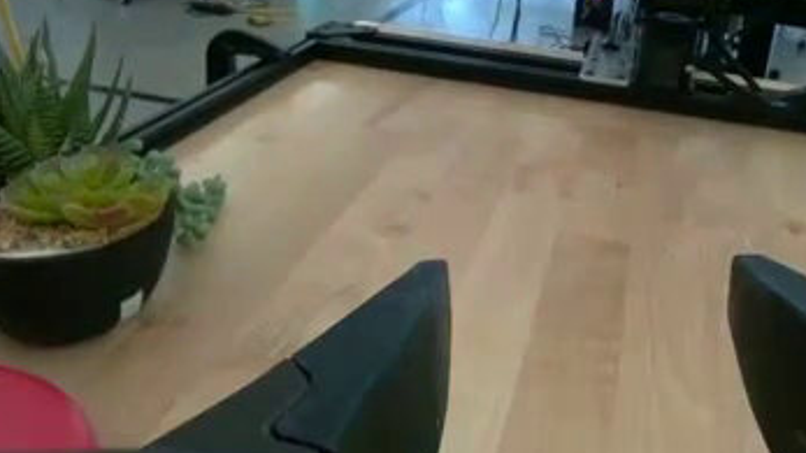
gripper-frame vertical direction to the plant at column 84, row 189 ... Down
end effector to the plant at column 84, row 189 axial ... 20.3 cm
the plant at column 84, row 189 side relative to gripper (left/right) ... Left
